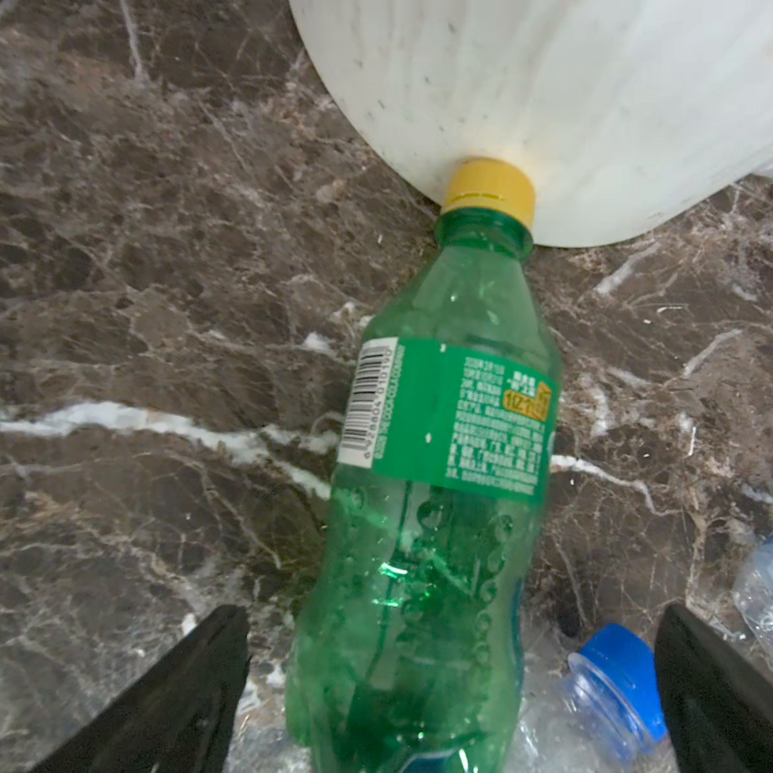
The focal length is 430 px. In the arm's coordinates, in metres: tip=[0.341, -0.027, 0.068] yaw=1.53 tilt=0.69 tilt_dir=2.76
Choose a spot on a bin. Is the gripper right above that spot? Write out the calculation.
Bin: pixel (573, 100)
Spot straight below the gripper: (441, 629)
Error right in the image ≈ 0.028 m
Error up in the image ≈ 0.117 m
Image right, in the arm's axes = (cos(yaw), sin(yaw)) = (cos(1.53), sin(1.53)) = (0.041, 0.999)
Image up, in the arm's axes = (-sin(yaw), cos(yaw)) = (-0.999, 0.041)
Move = error right × image right + error up × image up = 0.028 × (0.041, 0.999) + 0.117 × (-0.999, 0.041) = (-0.116, 0.033) m
Goal = tip + move = (0.341, -0.027) + (-0.116, 0.033) = (0.225, 0.006) m
Distance to move = √((-0.116)² + 0.033²) = 0.121 m
Lined up (within 0.02 m)? 0.121 ≥ 0.02, so no
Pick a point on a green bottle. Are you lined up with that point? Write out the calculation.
Green bottle: pixel (440, 469)
Spot straight below the gripper: (441, 629)
Error right in the image ≈ -0.001 m
Error up in the image ≈ 0.033 m
Image right, in the arm's axes = (cos(yaw), sin(yaw)) = (cos(1.53), sin(1.53)) = (0.041, 0.999)
Image up, in the arm's axes = (-sin(yaw), cos(yaw)) = (-0.999, 0.041)
Move = error right × image right + error up × image up = -0.001 × (0.041, 0.999) + 0.033 × (-0.999, 0.041) = (-0.033, 0.000) m
Goal = tip + move = (0.341, -0.027) + (-0.033, 0.000) = (0.308, -0.027) m
Distance to move = √((-0.033)² + 0.000²) = 0.033 m
Lined up (within 0.02 m)? 0.033 ≥ 0.02, so no
